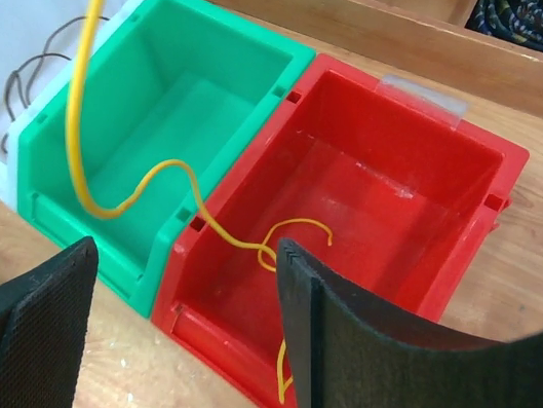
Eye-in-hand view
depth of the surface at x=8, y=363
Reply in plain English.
I'd say 76 millimeters.

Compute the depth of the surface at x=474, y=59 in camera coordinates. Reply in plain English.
It's 309 millimeters away.

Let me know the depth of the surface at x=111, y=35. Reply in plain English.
270 millimeters.

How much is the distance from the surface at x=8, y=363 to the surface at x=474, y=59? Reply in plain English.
About 321 millimeters apart.

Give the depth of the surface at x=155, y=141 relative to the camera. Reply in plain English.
I'd estimate 328 millimeters.

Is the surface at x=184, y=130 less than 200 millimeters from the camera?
No

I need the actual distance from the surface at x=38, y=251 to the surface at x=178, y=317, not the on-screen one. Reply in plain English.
I get 136 millimeters.

